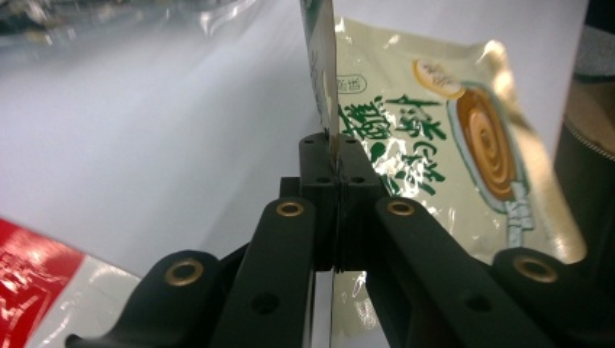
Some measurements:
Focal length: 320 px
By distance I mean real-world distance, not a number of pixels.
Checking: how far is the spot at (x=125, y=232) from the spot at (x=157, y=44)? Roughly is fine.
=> 4 in
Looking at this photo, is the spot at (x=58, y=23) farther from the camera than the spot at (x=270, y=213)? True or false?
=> true
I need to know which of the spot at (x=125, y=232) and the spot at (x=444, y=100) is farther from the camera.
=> the spot at (x=444, y=100)
